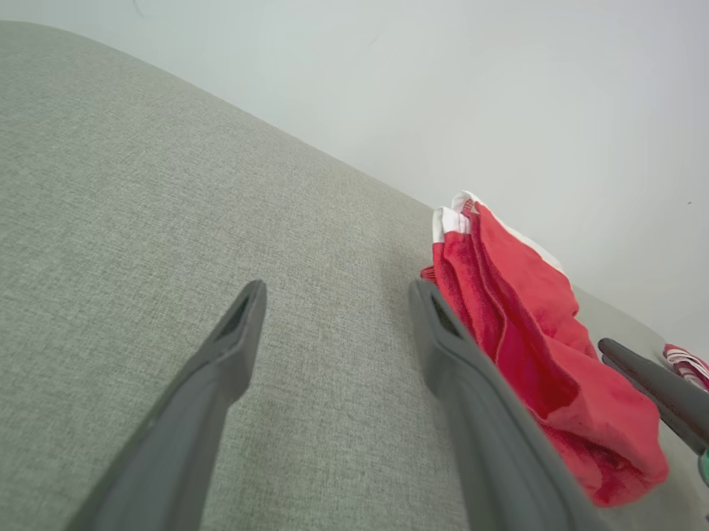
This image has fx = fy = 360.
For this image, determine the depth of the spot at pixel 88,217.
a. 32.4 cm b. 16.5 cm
b.
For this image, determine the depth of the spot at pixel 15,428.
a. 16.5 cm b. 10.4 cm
b.
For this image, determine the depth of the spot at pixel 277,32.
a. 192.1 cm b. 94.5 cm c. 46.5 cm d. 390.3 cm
c.
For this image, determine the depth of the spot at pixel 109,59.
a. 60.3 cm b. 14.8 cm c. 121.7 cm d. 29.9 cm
d.
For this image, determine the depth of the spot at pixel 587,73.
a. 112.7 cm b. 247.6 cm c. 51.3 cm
c.
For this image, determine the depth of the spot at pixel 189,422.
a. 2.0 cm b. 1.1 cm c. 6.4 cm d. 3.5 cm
c.
